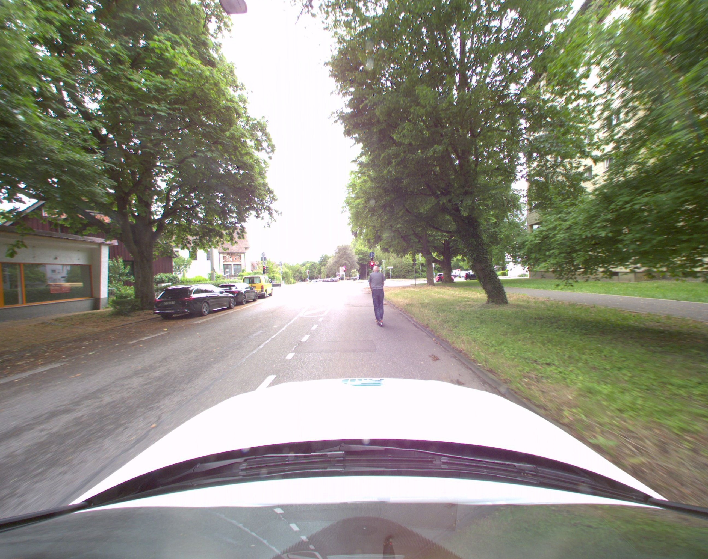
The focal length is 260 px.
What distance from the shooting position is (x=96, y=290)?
1554 cm

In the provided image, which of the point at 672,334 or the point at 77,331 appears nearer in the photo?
the point at 672,334

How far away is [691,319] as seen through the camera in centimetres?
593

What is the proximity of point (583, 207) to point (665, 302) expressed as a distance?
7429 millimetres

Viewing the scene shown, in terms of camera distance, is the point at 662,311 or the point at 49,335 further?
the point at 49,335

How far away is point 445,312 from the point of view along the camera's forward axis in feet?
29.2

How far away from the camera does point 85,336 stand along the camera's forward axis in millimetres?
8079

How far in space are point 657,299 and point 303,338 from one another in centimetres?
1184

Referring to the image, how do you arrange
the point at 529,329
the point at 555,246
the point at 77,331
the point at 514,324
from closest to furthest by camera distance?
the point at 555,246
the point at 529,329
the point at 514,324
the point at 77,331

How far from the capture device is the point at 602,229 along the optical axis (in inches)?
154

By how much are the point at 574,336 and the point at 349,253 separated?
6529cm

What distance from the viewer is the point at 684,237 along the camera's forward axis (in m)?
3.25

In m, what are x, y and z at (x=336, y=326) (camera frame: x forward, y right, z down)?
(8.35, -0.71, 1.52)

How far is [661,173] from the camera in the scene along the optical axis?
361 centimetres

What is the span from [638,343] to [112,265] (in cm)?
2484

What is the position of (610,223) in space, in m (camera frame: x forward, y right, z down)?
(4.32, 4.09, -0.87)

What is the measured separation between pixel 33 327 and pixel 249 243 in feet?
183

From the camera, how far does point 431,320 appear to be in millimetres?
7788

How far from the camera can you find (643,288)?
1303 centimetres

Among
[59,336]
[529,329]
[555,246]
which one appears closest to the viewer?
[555,246]

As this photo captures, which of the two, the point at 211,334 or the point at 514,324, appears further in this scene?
the point at 211,334

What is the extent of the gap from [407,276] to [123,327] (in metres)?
54.8

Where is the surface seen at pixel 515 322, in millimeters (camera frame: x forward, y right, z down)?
(6519, 3858, 1081)
